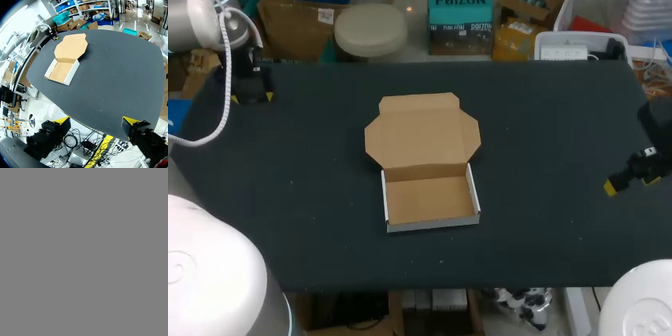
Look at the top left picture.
Estimate how far from the lens the box seen at (66, 63) is. Report lengths in cm. Digits only.
45.8
I'd like the distance from the camera to pixel (36, 71). Report lengths in cm. Digits only.
57.6
Estimate the camera's range to pixel (60, 88). Report lengths in cm. Digits only.
40.0
